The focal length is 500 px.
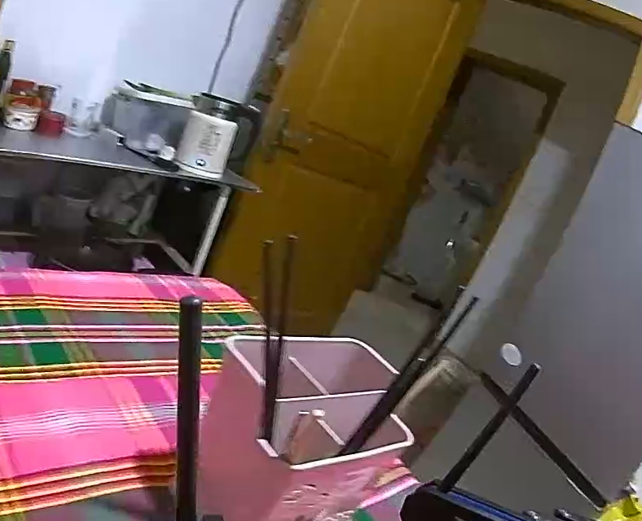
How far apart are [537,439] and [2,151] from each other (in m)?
1.457

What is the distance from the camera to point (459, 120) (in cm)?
376.2

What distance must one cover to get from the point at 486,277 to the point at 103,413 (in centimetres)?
304.1

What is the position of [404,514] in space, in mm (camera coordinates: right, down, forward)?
(34, 88, 163)

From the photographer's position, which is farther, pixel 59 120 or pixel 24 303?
pixel 59 120

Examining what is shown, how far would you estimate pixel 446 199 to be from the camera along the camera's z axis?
408.5 centimetres

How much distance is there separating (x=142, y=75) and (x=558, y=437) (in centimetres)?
166.9

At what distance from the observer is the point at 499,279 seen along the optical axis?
3086mm

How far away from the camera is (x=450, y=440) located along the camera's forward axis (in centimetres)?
129.6

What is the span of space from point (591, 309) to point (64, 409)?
1.133 meters

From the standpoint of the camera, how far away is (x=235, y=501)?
0.304 metres

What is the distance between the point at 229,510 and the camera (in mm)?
310

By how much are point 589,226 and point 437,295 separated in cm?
310.1

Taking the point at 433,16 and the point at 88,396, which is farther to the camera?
the point at 433,16

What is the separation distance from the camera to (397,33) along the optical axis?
1.775 m

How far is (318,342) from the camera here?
39.8 cm

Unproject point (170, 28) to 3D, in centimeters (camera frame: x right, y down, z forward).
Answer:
(-45.7, -85.4, 159.7)

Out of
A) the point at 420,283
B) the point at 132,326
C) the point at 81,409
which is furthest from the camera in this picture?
the point at 420,283

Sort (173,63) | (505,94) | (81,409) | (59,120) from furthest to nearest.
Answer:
(505,94) → (173,63) → (59,120) → (81,409)

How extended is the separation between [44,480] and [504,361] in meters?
1.161

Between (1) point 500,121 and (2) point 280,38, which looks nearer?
(2) point 280,38

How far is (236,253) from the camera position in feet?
5.765

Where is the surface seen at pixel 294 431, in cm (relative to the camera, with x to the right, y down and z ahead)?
(-1.7, 12.2, 34.5)
